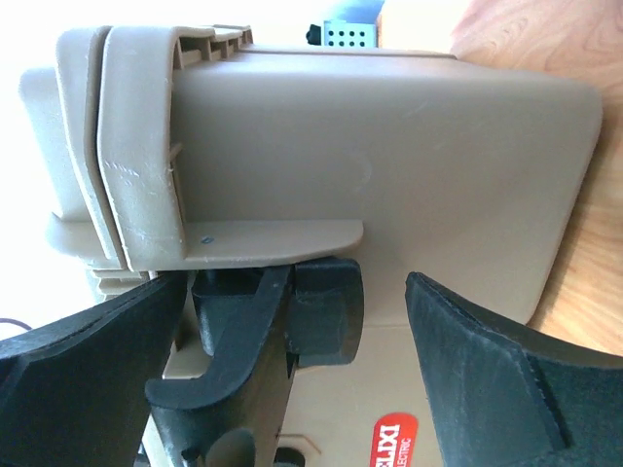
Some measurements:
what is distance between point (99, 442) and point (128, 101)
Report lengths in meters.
0.090 m
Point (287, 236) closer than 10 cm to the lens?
Nope
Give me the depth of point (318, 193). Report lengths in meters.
0.136 m
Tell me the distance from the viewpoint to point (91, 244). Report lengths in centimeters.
12.6 cm
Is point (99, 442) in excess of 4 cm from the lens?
Yep
